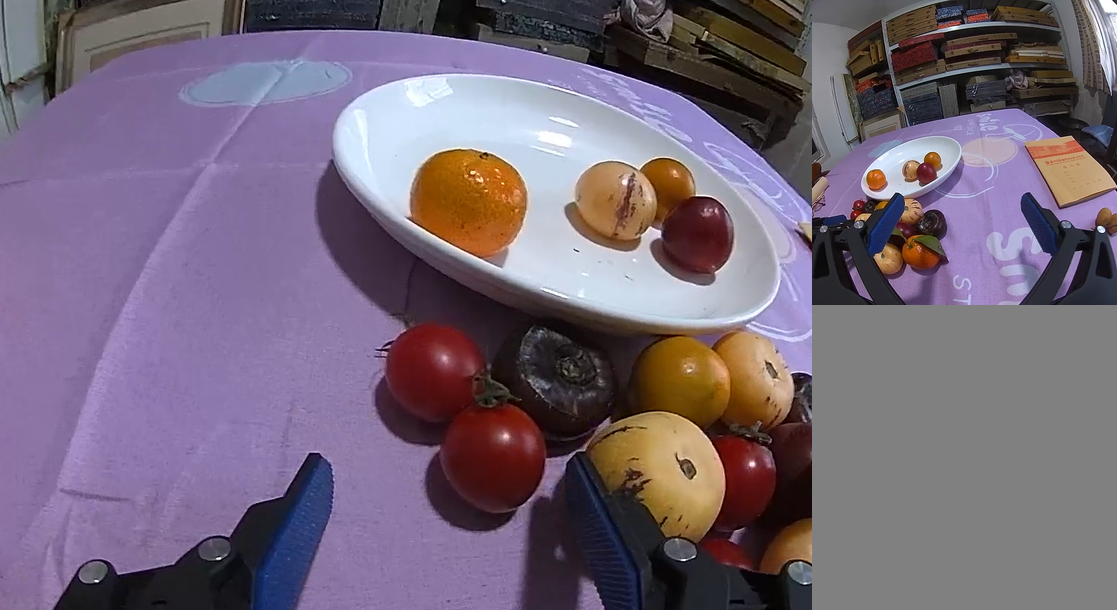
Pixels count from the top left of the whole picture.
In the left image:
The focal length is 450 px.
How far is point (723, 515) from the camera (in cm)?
12.0
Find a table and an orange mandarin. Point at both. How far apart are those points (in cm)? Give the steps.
Table: pixel (158, 287), depth ≈ 16.2 cm
Orange mandarin: pixel (468, 200), depth ≈ 15.9 cm
Offset across the image ≈ 13.5 cm
Depth offset = 16.2 - 15.9 = 0.3 cm
Total distance = √(offset across the image² + depth offset²) = √(13.5² + 0.3²) = 13.5 cm
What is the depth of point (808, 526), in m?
0.106
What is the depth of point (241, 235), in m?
0.190
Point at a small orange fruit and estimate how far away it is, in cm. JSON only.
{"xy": [668, 185], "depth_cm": 22.2}
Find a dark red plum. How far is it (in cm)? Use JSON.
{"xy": [699, 233], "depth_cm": 19.5}
